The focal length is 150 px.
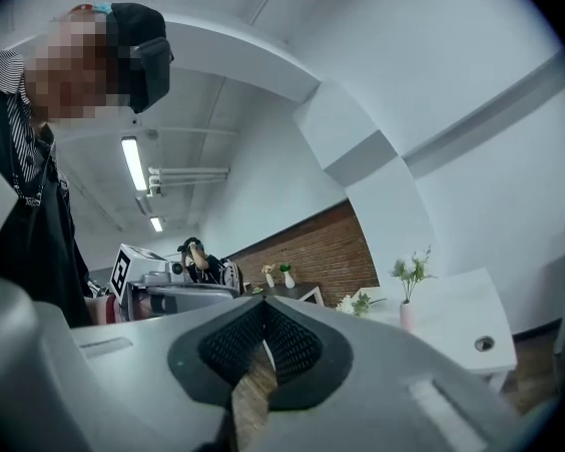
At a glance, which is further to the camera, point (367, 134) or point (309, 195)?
point (309, 195)

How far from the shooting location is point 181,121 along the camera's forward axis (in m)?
1.56

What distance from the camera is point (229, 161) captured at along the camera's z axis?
246.1 centimetres

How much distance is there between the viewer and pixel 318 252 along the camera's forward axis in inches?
62.39

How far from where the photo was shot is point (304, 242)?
1.71m

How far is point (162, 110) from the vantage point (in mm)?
1264

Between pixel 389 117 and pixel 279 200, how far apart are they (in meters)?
1.25

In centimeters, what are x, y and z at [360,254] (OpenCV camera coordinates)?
(67.3, 24.1, 123.7)

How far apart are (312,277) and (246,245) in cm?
125.3

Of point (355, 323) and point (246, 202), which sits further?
point (246, 202)

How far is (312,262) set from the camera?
65.85 inches

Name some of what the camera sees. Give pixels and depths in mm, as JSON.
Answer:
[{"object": "brick wall", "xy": [300, 255], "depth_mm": 1803}]

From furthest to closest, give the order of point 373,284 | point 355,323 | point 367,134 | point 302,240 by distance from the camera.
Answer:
point 302,240, point 373,284, point 367,134, point 355,323

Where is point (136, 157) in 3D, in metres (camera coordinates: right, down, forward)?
(-1.923, -0.921, 1.364)

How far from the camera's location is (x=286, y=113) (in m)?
1.35

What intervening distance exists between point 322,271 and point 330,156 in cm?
115.5

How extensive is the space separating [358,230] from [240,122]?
2.19 m

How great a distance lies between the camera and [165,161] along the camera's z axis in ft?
7.03
